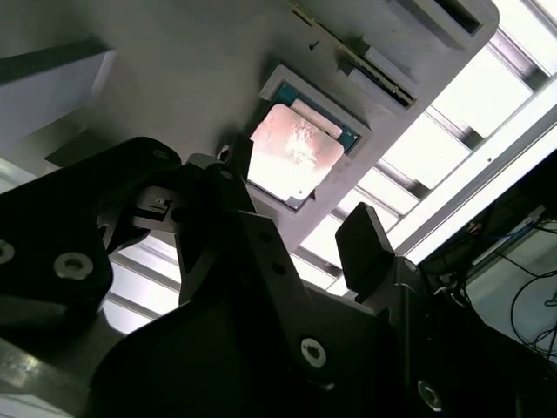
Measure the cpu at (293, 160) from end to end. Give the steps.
Real size ≈ 4.3 cm
Edges: (253, 133), (321, 180)
Size in the image = √((321 - 253)² + (180 - 133)²) = 83 px
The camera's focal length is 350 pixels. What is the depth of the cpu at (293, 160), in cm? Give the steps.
Distance from the camera = focal length × real size / size in the image = 350 × 4.3 / 83 = 18.1 cm
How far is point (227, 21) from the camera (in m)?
0.16
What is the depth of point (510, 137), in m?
0.19
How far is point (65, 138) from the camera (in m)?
0.19
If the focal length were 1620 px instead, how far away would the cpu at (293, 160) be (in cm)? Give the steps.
Distance from the camera = focal length × real size / size in the image = 1620 × 4.3 / 83 = 83.9 cm
